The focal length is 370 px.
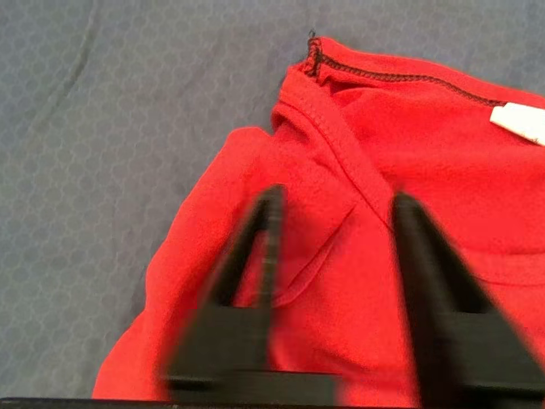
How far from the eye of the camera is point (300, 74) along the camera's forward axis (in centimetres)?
15.7

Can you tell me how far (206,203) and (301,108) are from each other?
0.178 feet

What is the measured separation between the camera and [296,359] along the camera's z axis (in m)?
0.143

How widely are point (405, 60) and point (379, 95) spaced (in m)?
0.025

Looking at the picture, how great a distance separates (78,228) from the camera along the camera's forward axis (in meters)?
0.175

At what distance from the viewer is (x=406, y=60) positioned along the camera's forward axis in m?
0.163

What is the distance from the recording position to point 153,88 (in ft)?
0.604

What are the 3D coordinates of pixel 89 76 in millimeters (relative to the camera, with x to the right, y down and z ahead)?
(-87, -61, 185)

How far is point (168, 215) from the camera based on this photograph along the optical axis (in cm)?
17.5

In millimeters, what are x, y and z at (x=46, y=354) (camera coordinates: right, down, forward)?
(-95, 63, 163)

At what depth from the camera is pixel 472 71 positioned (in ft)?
0.544

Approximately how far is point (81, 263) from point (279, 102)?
0.370ft

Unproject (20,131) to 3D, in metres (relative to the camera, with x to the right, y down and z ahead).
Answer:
(-0.117, -0.034, 0.183)

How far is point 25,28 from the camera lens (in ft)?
0.622

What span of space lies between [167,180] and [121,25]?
0.263 ft

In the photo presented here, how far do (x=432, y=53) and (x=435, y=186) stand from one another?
67 millimetres

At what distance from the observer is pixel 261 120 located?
0.599ft

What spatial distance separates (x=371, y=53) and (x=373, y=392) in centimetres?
15.1
